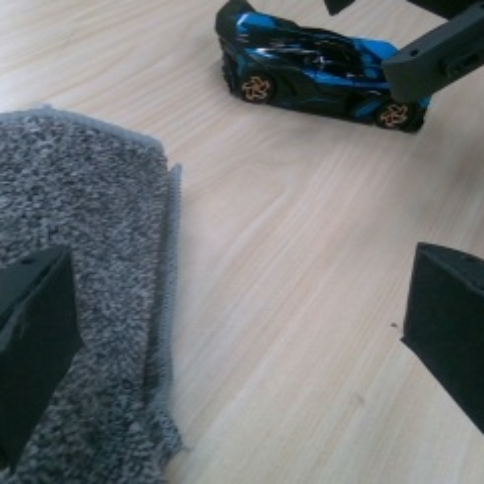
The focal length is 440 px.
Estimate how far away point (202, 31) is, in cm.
32.2
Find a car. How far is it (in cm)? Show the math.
Location: (299, 67)
Opposite edges: (221, 44), (428, 104)
Apparent size = √((428 - 221)² + (104 - 44)²) = 216 px
Real size ≈ 13.6 cm
Distance from the camera = focal length · real size / apparent size = 440 · 13.6 / 216 = 27.7 cm
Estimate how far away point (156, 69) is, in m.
0.284
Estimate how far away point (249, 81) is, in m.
0.267
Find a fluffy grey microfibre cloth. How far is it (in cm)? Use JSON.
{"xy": [11, 184], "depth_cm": 13.9}
